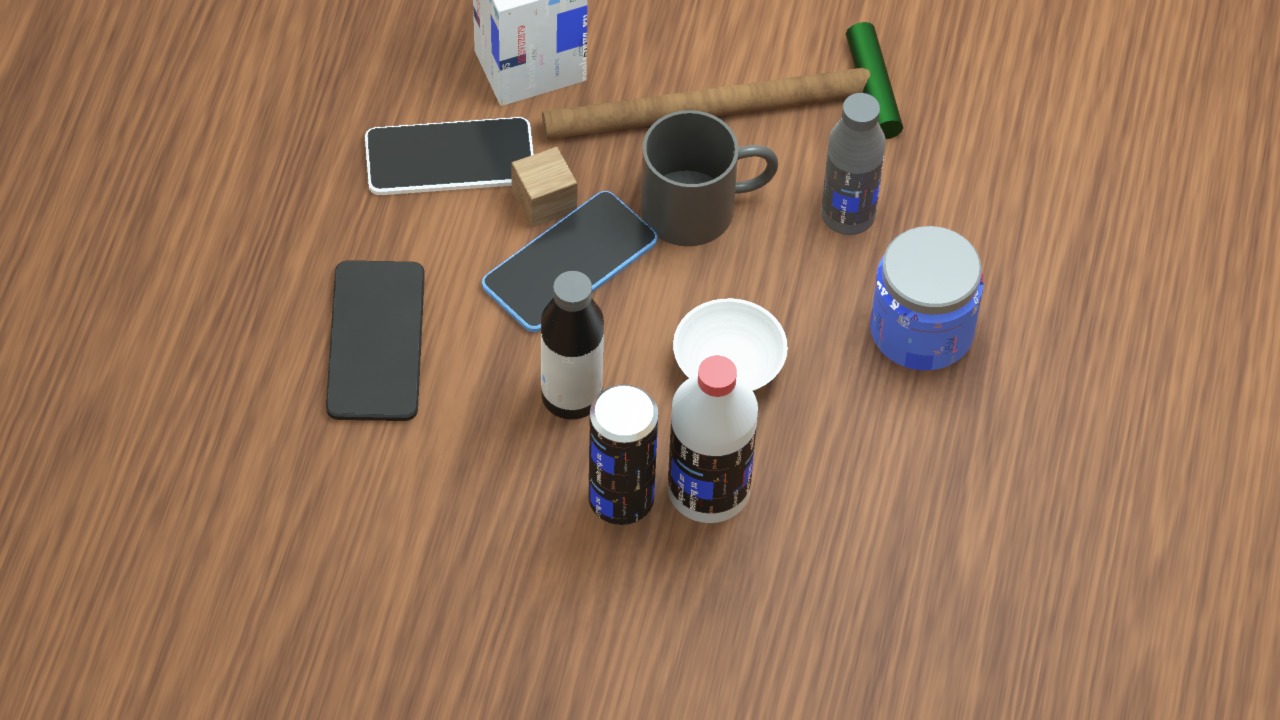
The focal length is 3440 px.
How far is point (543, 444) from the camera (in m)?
2.80
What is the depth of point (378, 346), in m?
2.84
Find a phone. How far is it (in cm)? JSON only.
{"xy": [569, 246], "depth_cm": 290.0}
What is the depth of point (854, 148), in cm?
282.9
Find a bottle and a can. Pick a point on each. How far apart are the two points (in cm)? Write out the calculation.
Bottle: pixel (571, 348), depth ~ 272.7 cm
Can: pixel (622, 454), depth ~ 266.6 cm
Gap across the image ~ 9.2 cm
Depth gap = 272.7 - 266.6 = 6.1 cm
Total distance = sqrt(gap across the image**2 + depth gap**2) = sqrt(9.2**2 + 6.1**2) = 11.0 cm
